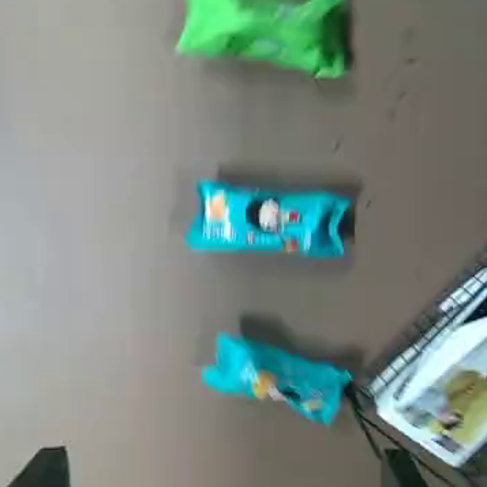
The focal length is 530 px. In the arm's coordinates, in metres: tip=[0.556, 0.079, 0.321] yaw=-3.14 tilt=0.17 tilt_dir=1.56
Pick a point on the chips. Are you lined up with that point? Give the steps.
Chips: pixel (270, 224)
Where the gripper would land: (249, 240)
Offset right in the picture ≈ 0.017 m
Offset up in the picture ≈ 0.012 m
Picture right, in the arm's axes = (cos(yaw), sin(yaw)) = (cos(-3.14), sin(-3.14)) = (-1.000, -0.002)
Picture up, in the arm's axes = (-sin(yaw), cos(yaw)) = (0.002, -1.000)
Move = offset right × picture right + offset up × picture up = 0.017 × (-1.000, -0.002) + 0.012 × (0.002, -1.000) = (-0.017, -0.012) m
Target = tip + move = (0.556, 0.079) + (-0.017, -0.012) = (0.539, 0.067) m
Distance to move = √((-0.017)² + (-0.012)²) = 0.021 m
Lined up (within 0.02 m)? 0.021 ≥ 0.02, so no
